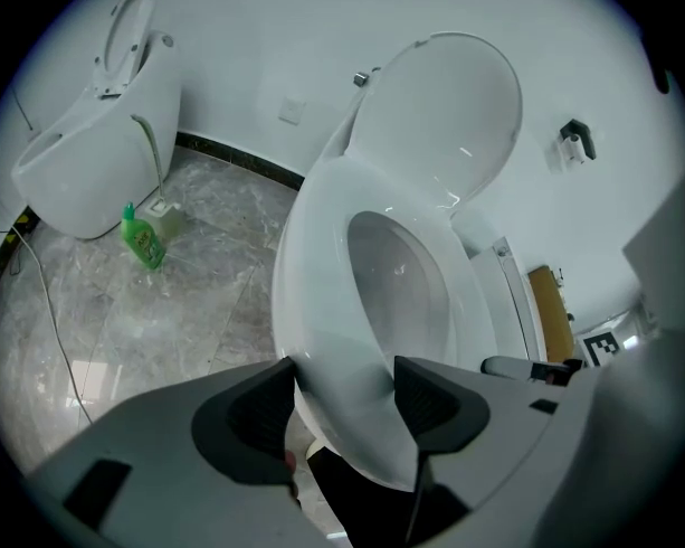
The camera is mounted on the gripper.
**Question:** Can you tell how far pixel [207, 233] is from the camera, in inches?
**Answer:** approx. 20.2 inches

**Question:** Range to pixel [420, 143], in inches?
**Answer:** approx. 11.2 inches

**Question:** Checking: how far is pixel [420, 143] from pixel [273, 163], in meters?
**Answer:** approx. 0.694 meters

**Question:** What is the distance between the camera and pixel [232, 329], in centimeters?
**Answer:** approx. 43.5 centimeters

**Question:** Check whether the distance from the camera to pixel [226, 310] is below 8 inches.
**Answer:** no

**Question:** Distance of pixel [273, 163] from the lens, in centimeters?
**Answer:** approx. 69.5 centimeters

